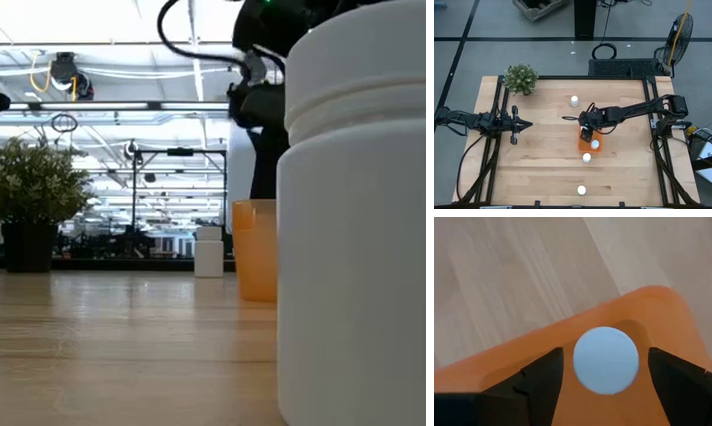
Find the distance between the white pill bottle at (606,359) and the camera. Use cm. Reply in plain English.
In camera coordinates, the white pill bottle at (606,359) has a depth of 10cm.

